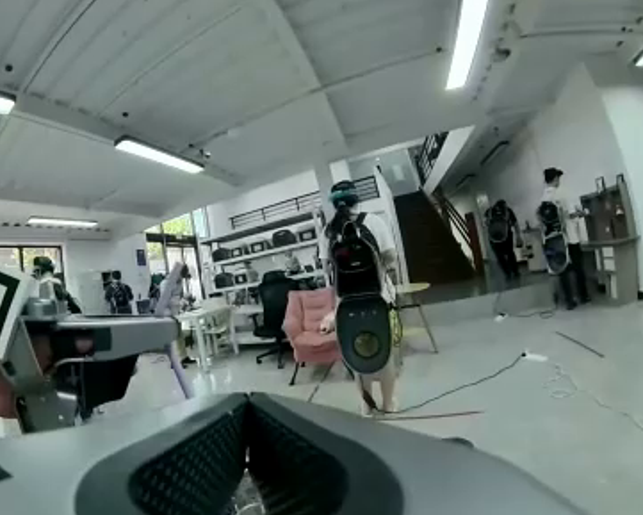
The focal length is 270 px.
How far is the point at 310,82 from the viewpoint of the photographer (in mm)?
2224

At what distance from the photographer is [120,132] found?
82.06 inches

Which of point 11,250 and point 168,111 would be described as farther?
point 11,250

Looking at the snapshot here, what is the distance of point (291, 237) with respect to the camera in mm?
3707

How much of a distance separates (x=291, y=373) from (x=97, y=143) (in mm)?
3306

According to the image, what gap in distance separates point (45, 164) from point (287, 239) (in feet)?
10.775

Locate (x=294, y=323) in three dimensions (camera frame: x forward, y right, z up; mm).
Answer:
(2624, -252, -654)

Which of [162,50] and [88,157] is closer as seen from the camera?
[162,50]

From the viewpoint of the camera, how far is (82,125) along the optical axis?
1663mm

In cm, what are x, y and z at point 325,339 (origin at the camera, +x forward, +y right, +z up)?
(243.1, 4.7, -74.7)

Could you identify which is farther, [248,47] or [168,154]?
[168,154]

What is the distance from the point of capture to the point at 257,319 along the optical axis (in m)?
3.488

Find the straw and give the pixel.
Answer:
[173,371]

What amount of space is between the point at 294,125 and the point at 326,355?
105.09 inches

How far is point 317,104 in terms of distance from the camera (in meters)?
2.815

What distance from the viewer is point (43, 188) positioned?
94.68 inches

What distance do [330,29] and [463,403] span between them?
9.570ft

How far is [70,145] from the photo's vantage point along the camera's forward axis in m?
1.959
